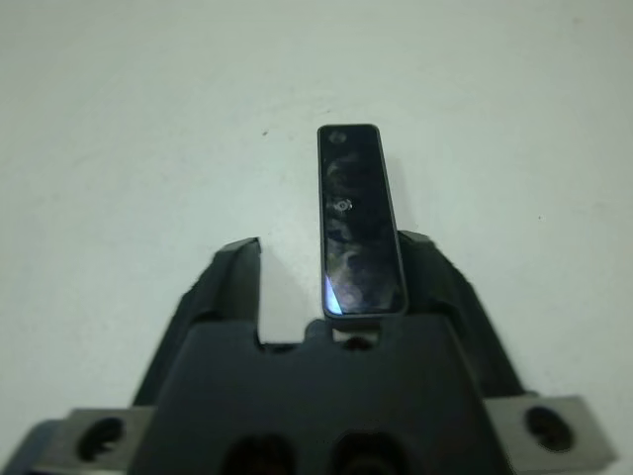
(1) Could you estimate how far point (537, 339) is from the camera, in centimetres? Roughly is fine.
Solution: ~10 centimetres
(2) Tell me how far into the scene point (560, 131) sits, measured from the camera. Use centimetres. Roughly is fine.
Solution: ~16 centimetres
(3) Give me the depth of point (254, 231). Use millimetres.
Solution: ~128 millimetres
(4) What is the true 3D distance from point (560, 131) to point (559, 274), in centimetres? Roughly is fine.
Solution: ~9 centimetres
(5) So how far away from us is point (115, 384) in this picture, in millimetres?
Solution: ~97 millimetres
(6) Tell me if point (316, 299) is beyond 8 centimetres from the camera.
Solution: Yes
